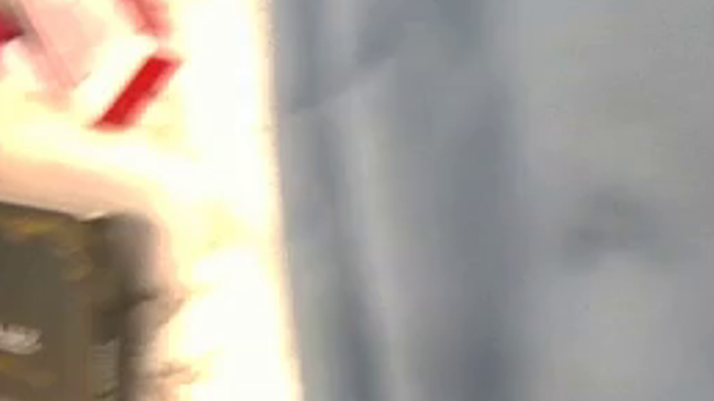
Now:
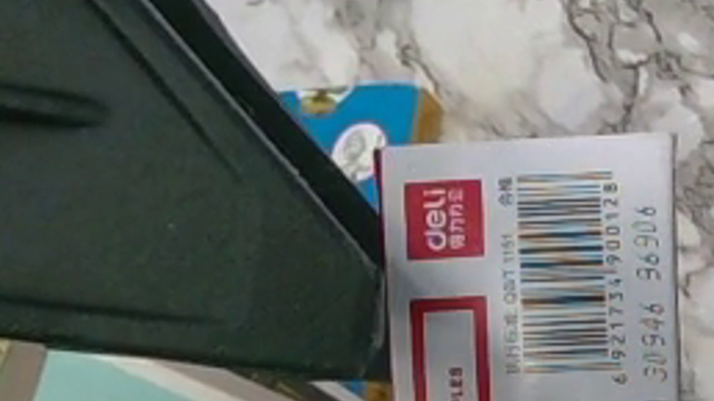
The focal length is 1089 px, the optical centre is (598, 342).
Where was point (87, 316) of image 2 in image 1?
moved
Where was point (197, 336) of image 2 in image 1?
moved
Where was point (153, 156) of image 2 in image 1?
out of view
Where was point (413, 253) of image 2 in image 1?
out of view
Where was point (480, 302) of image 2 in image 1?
out of view
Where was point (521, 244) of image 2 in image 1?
out of view
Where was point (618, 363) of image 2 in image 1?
out of view
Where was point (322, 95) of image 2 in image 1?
out of view
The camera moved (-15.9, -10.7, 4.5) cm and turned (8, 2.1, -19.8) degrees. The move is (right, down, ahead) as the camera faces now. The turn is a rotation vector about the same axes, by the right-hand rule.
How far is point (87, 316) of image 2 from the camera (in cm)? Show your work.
Same point in image 1: it moved, so can't triangulate
Estimated depth ≈ 10.9 cm
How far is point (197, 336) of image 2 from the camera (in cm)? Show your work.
Same point in image 1: it moved, so can't triangulate
Estimated depth ≈ 10.9 cm
